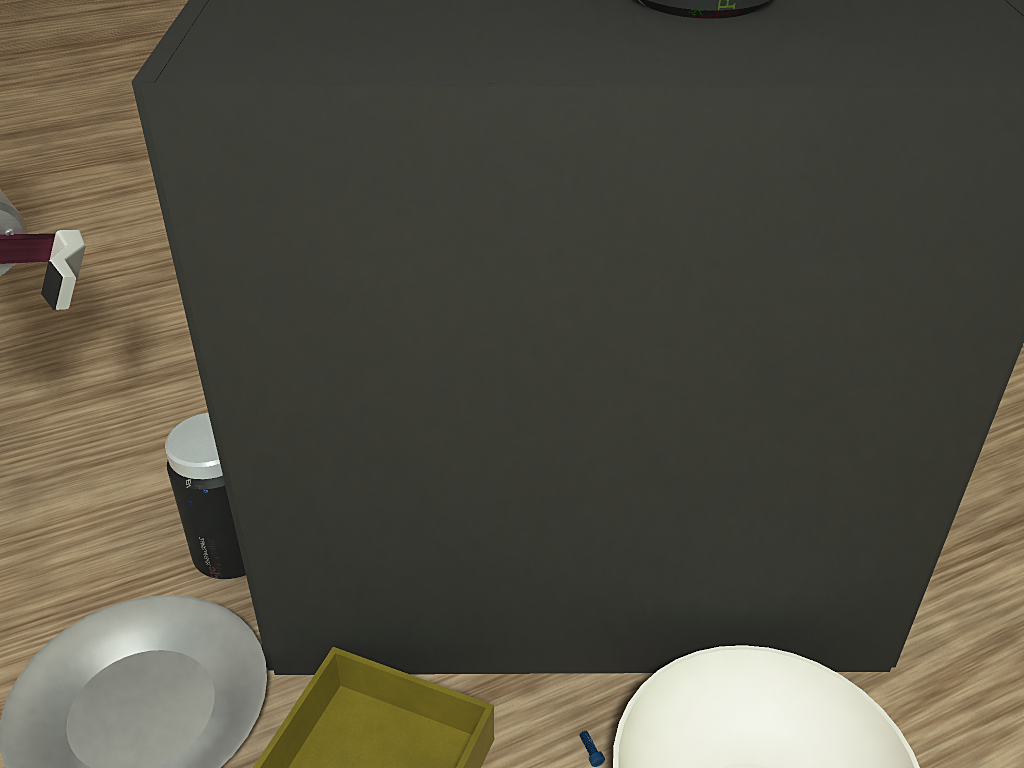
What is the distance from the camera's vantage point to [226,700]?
2.170 feet

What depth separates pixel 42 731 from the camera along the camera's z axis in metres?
0.641

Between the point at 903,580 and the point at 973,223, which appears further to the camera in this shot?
the point at 903,580

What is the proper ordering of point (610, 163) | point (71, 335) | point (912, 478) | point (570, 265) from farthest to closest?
point (71, 335) > point (912, 478) > point (570, 265) > point (610, 163)

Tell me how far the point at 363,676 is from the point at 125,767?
0.498ft

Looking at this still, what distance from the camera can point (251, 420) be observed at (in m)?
0.547

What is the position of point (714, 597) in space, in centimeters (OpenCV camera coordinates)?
(12.6, 13.3, 64.2)

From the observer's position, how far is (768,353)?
52.3 centimetres

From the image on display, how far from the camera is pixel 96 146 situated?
130.0 centimetres

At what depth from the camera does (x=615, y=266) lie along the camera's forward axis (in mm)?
489

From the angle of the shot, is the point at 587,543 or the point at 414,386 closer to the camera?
the point at 414,386

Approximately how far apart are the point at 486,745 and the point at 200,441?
274mm

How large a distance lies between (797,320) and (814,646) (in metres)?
0.267

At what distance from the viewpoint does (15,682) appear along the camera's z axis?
2.162 feet

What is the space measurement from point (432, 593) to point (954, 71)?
1.332 ft

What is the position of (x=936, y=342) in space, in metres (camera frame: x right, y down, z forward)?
(0.215, -0.021, 0.520)

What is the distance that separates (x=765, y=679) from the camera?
0.649 meters
